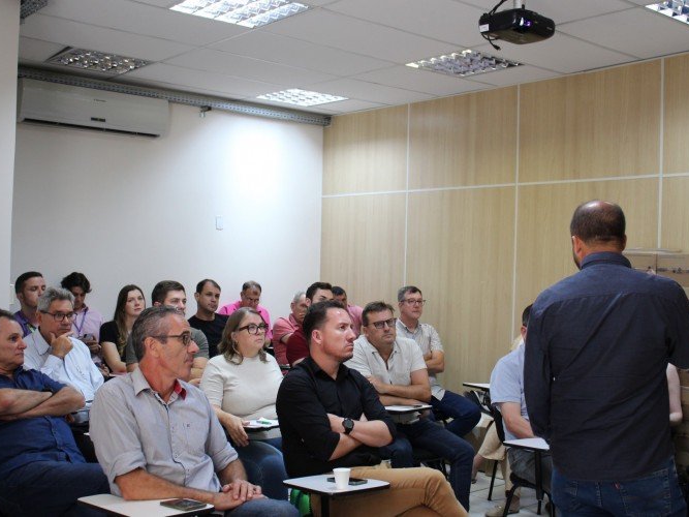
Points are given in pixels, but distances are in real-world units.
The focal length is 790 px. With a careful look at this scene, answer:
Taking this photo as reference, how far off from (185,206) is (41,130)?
63.8 inches

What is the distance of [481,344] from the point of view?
295 inches

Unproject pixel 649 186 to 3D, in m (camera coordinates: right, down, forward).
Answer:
(2.41, -0.57, 6.31)

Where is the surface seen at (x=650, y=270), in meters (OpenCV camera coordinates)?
(2.18, 0.08, 5.68)

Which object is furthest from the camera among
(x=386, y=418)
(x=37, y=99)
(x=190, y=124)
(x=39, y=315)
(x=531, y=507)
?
(x=190, y=124)

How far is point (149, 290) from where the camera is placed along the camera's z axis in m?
7.94

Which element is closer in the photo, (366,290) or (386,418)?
(386,418)

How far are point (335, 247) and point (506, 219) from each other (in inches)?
96.4

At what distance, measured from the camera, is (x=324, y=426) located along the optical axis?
11.6 feet

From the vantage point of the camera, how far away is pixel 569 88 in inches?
270

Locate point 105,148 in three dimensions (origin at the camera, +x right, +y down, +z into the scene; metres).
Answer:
(-2.31, -1.07, 7.68)

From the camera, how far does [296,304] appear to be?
7759 millimetres

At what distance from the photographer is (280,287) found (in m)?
8.95

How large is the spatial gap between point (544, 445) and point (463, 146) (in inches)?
165

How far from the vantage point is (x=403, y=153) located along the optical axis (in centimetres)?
840

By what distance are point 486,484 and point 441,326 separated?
74.2 inches

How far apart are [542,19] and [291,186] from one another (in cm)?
490

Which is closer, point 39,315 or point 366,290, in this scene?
point 39,315

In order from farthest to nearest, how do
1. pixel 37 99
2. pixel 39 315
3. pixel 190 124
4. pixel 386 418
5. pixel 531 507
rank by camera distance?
pixel 190 124 → pixel 37 99 → pixel 531 507 → pixel 39 315 → pixel 386 418

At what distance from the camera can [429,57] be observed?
643 centimetres

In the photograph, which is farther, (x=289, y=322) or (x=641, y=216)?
(x=289, y=322)

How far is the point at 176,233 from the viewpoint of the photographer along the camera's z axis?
26.7 feet

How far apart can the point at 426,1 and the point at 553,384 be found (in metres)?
3.13
